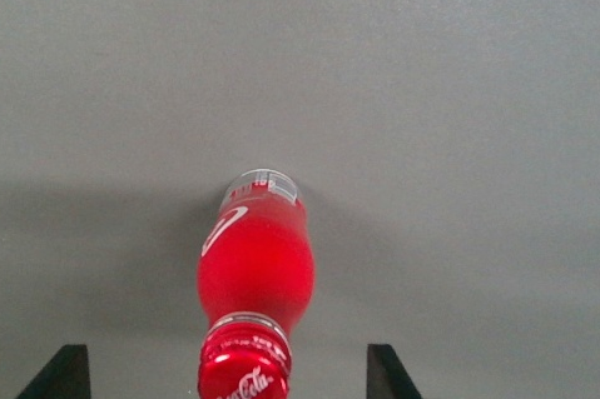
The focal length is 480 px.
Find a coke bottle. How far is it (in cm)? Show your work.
Pixel: (256, 260)
Edges: (199, 297), (311, 297)
Span in pixels = 311 - 199 = 112 px
Actual span ≈ 4.3 cm
Depth = focal length · actual span / span in pixels = 480 · 4.3 / 112 = 18.4 cm
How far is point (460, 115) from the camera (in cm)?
29.5
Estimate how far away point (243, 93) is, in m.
0.296
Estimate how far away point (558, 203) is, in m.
0.306
